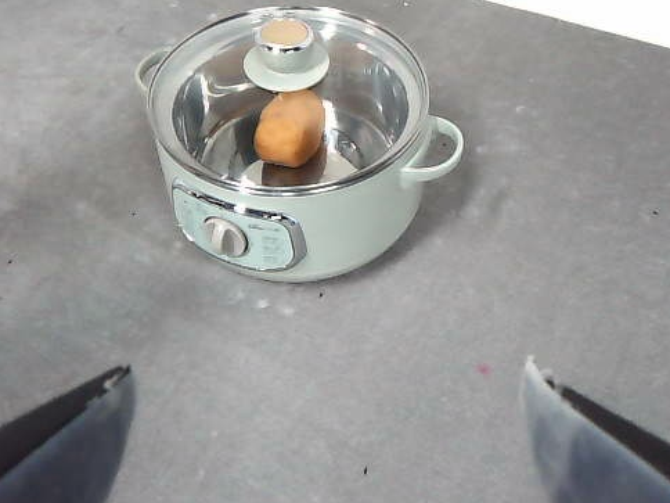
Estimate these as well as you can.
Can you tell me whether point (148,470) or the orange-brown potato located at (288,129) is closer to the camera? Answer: Point (148,470).
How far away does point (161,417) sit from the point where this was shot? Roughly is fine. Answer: 20 in.
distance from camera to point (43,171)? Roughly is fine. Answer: 26 in.
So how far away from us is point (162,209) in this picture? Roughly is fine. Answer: 25 in.
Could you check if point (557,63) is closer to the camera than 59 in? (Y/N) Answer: Y.
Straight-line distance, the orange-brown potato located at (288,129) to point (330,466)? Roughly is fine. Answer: 11 in.
